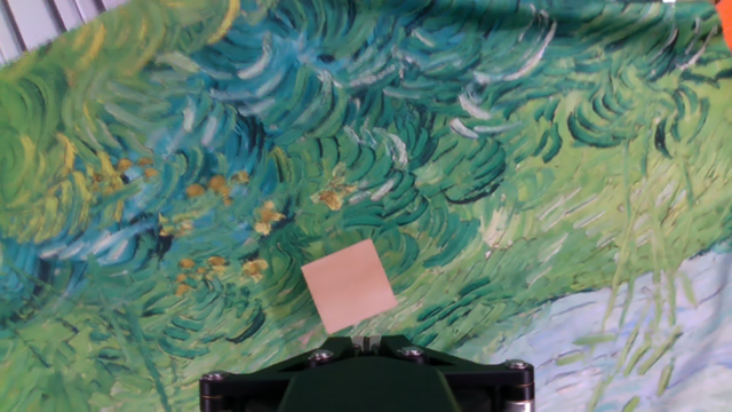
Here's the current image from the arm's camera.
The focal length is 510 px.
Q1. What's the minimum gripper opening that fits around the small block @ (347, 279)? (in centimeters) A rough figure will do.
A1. Close to 6 cm.

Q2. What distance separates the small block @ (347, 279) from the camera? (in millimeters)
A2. The small block @ (347, 279) sits about 412 mm away.

